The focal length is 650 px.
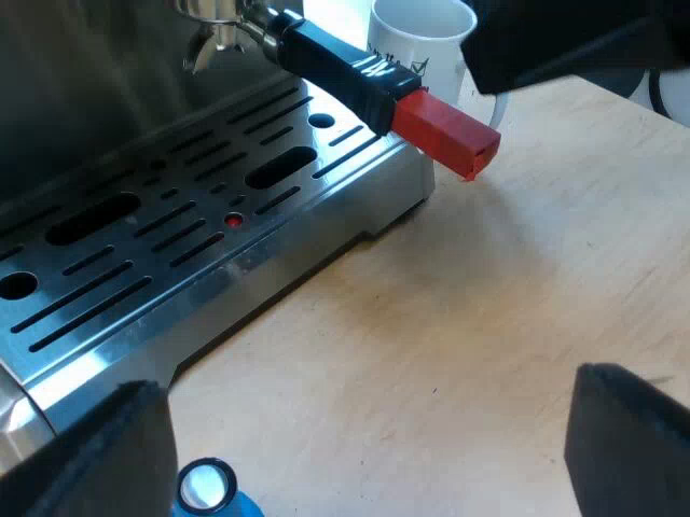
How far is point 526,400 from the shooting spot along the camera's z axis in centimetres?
38.0

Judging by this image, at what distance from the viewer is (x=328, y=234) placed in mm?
400

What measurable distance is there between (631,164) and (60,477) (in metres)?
0.55

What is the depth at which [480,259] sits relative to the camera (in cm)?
45.6

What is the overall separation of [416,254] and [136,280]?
0.636 feet

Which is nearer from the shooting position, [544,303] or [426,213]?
[544,303]

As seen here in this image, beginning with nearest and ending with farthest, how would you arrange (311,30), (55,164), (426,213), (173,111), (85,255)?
(311,30)
(85,255)
(55,164)
(173,111)
(426,213)

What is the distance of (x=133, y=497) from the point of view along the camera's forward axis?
100 mm

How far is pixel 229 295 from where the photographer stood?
35.2cm

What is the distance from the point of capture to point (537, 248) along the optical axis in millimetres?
469

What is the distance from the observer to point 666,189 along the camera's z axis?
532 mm

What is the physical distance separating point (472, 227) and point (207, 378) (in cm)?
22.1

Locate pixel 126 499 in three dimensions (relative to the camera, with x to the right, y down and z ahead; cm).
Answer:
(-3.4, 3.3, 9.8)

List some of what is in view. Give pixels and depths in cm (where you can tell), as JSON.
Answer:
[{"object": "round metal holder", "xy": [216, 16]}, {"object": "light wooden table", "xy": [453, 323], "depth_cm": 41.3}, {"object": "stainless-steel espresso machine", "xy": [97, 97], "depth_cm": 37.4}, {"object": "white mug", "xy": [426, 44], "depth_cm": 47.0}]

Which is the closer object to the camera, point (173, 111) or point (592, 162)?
point (173, 111)

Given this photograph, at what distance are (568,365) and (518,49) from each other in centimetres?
24.0

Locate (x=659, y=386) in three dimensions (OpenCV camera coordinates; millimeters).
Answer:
(183, 67, 397)

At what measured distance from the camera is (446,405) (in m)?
0.37
